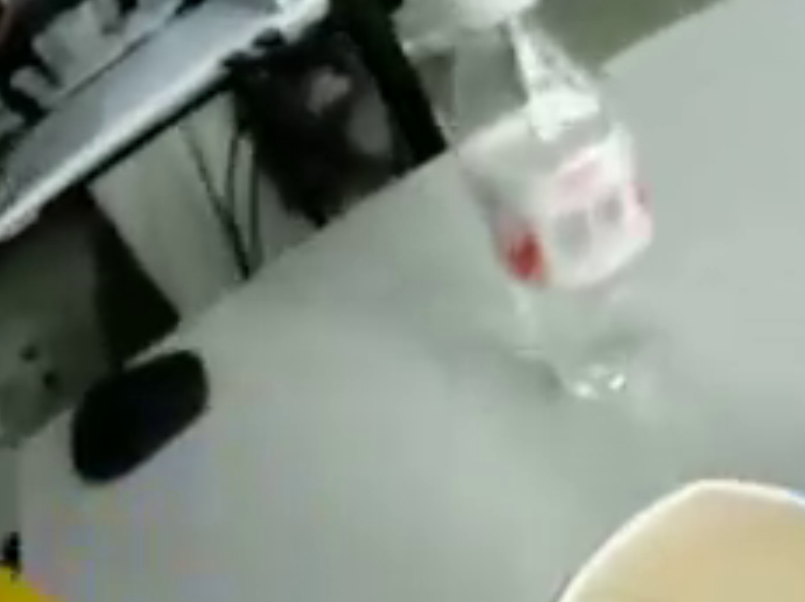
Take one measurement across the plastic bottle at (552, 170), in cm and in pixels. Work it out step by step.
Actual size ~ 5.4 cm
Opposite edges: (478, 198), (632, 141)
Size in pixels = sqrt((632 - 478)**2 + (198 - 141)**2) = 164 px
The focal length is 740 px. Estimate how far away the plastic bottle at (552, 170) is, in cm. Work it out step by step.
Distance from the camera = focal length * actual size / size in pixels = 740 * 5.4 / 164 = 24.4 cm
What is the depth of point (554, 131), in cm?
22.4
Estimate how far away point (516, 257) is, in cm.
25.6
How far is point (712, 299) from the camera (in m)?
0.317
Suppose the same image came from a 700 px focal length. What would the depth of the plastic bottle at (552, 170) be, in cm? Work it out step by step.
Distance from the camera = focal length * actual size / size in pixels = 700 * 5.4 / 164 = 23.0 cm
